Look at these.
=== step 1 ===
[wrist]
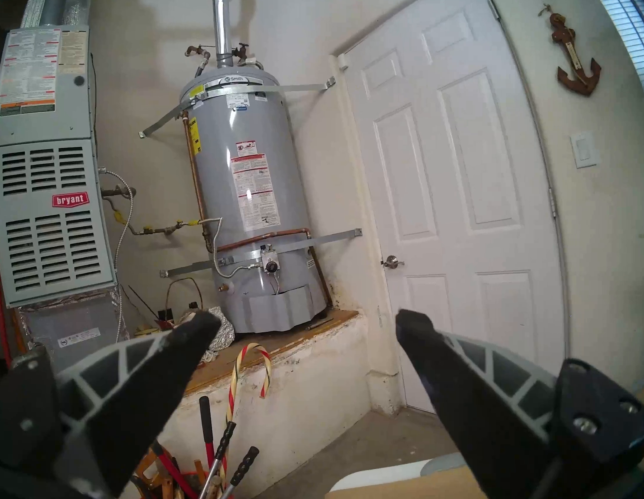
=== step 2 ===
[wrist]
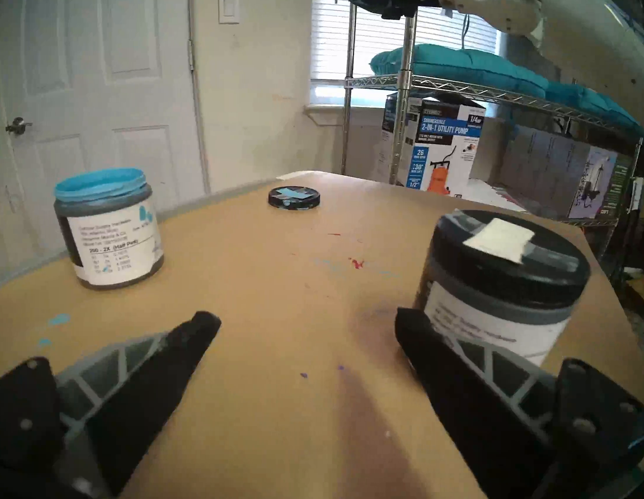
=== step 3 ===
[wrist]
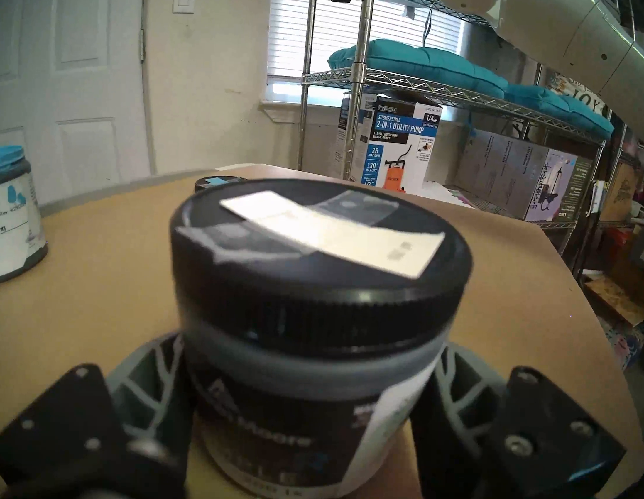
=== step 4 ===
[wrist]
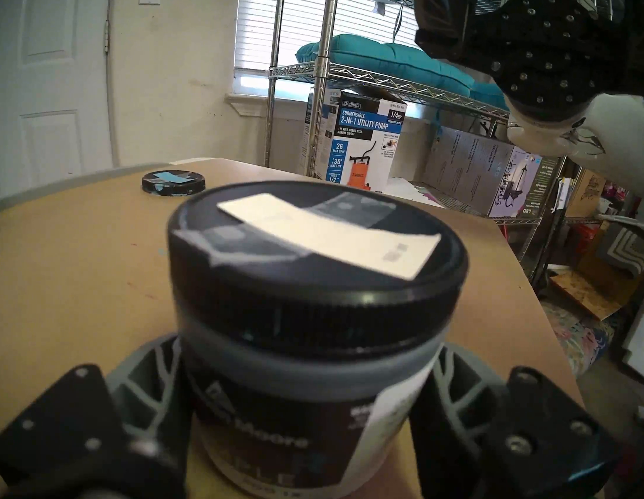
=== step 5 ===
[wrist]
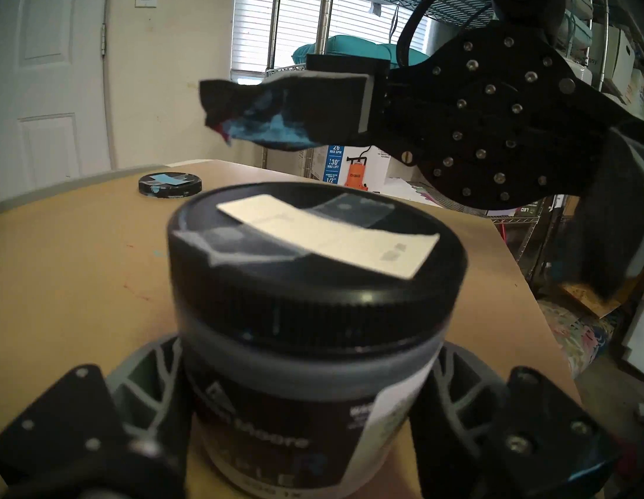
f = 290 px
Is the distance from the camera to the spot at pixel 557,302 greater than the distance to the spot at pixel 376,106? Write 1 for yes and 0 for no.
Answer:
1
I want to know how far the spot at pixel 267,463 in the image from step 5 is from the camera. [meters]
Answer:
roughly 0.06 metres
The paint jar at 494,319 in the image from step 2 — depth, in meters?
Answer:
roughly 0.11 metres
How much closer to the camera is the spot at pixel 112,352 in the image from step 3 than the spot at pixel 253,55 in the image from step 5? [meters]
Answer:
0.88 metres
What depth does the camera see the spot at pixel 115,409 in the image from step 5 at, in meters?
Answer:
roughly 0.05 metres
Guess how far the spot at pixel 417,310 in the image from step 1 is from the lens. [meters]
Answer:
roughly 1.44 metres
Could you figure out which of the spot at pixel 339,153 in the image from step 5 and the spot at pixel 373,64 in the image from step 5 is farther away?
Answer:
the spot at pixel 339,153 in the image from step 5
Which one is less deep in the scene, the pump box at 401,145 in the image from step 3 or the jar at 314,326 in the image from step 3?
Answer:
the jar
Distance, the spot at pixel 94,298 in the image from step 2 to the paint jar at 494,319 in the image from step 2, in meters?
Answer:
roughly 0.25 metres
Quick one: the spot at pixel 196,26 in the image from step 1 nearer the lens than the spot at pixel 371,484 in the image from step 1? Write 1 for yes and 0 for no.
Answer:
0
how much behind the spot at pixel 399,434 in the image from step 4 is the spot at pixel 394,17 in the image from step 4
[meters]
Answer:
roughly 0.97 metres
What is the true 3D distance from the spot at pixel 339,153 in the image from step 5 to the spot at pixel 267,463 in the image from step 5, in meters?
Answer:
roughly 0.74 metres
